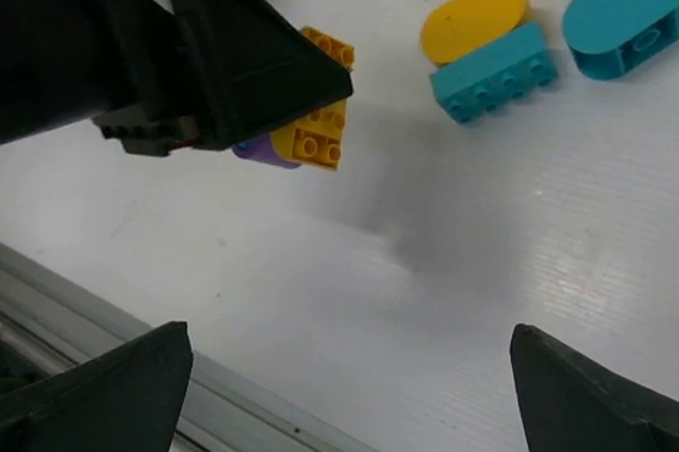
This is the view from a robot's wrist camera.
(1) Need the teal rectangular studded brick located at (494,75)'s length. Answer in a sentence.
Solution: The estimated length of the teal rectangular studded brick located at (494,75) is 2.4 in.
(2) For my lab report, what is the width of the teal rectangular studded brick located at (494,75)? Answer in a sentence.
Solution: Measured across, the teal rectangular studded brick located at (494,75) comes to 1.2 in.
